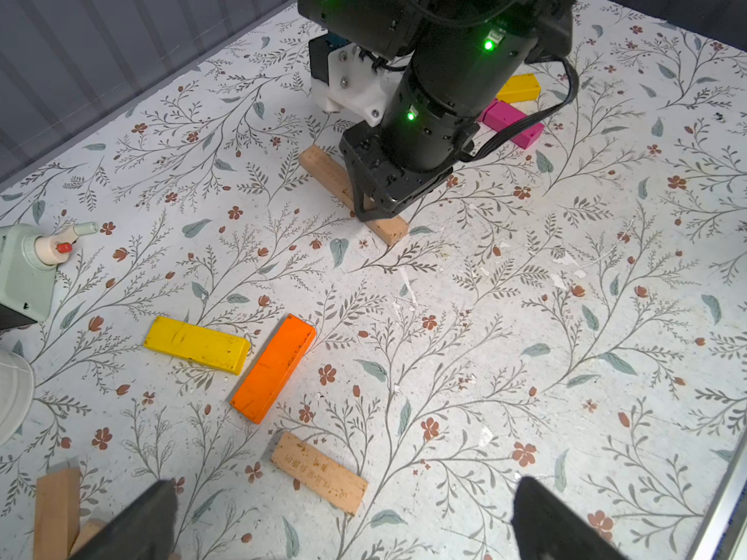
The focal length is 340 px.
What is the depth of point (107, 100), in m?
0.46
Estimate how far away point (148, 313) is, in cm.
33.2
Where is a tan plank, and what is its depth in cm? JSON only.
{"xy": [323, 475], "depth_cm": 25.5}
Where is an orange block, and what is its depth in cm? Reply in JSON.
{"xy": [279, 359], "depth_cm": 29.3}
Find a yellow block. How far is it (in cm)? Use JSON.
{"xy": [175, 337], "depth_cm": 30.4}
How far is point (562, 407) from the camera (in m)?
0.28
